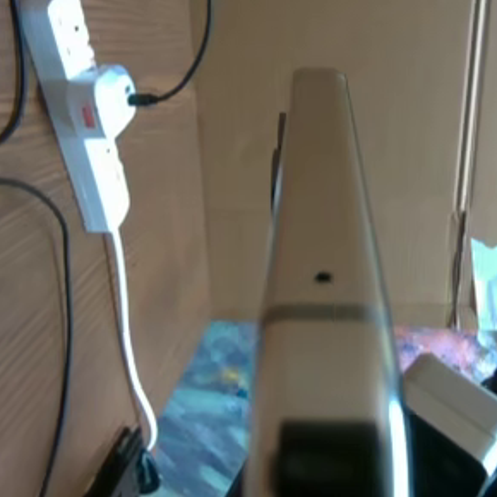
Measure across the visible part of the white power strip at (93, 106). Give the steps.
True size: about 6.6 cm
Opposite edges: (51, 120), (129, 95)
Size in the image = sqrt((129 - 51)^2 + (120 - 95)^2) = 82 px
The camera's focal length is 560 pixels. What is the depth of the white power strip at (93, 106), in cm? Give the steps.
Distance = focal length * true size / size in the image = 560 * 6.6 / 82 = 45.1 cm
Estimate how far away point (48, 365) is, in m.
0.458
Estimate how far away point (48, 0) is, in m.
0.409
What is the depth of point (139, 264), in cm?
65.9
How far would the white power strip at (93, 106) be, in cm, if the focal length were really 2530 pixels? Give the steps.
Distance = focal length * true size / size in the image = 2530 * 6.6 / 82 = 203.6 cm
